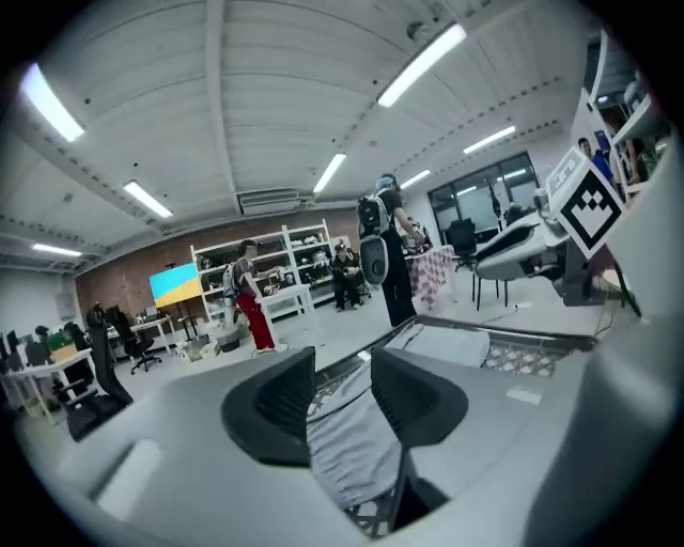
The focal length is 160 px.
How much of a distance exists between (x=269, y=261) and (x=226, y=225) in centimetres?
144.3

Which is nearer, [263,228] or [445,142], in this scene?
[445,142]

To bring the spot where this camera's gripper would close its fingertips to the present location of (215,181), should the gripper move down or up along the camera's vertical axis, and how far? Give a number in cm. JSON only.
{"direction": "up", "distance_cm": 164.6}

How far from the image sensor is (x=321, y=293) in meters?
4.13

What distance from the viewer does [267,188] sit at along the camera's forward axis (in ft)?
10.03

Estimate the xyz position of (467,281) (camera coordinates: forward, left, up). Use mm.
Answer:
(2589, -2413, -231)

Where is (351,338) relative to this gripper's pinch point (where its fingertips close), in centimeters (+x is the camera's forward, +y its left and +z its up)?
(185.1, -12.9, -82.8)

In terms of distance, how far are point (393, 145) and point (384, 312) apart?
3228 mm

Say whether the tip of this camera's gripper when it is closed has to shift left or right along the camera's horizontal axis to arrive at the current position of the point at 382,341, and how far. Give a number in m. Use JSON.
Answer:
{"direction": "right", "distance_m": 0.138}

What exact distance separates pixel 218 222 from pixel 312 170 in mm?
2546

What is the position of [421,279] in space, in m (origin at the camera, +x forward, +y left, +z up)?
(1.568, -0.845, -0.104)

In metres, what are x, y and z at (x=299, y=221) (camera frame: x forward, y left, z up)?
(4.259, 1.115, 1.316)

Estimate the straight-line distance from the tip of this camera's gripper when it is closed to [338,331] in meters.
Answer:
2.30

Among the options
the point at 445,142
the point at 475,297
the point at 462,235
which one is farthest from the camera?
the point at 462,235

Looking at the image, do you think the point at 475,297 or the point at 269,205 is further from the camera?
the point at 269,205

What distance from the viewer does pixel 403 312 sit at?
1593mm

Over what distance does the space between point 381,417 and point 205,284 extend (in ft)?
12.75

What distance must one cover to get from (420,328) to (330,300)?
3686mm

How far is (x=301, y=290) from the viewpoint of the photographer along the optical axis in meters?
1.82

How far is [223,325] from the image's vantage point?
2.27m

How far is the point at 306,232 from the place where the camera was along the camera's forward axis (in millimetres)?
4028

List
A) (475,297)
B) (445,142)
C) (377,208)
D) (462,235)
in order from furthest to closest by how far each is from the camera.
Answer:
(462,235), (445,142), (475,297), (377,208)

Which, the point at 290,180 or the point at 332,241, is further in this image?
the point at 332,241

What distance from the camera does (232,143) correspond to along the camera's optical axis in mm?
1662

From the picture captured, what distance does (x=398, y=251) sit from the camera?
4.984 ft

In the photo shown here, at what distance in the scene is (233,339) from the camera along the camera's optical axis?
2.27 m

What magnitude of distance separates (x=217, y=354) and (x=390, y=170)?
215.88 inches
